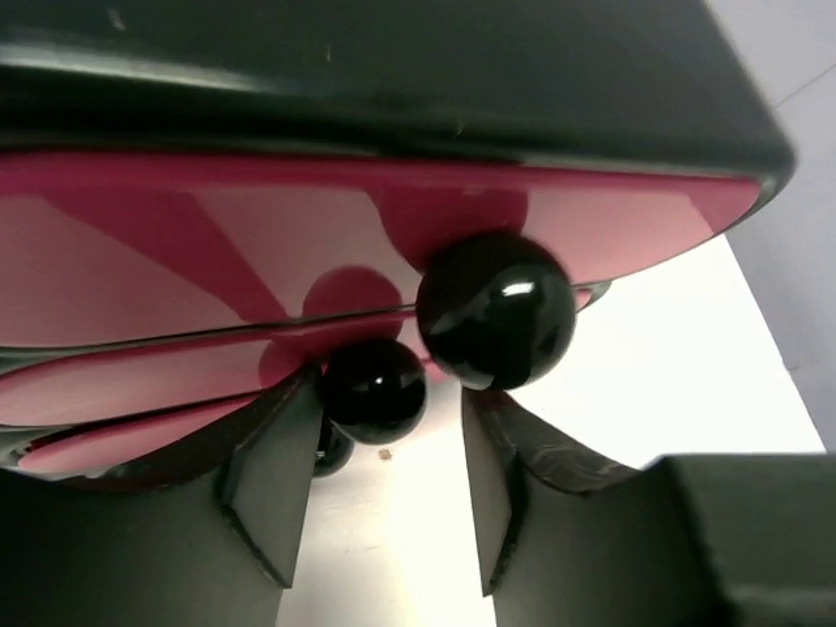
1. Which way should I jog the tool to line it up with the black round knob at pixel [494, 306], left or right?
I'm going with right.
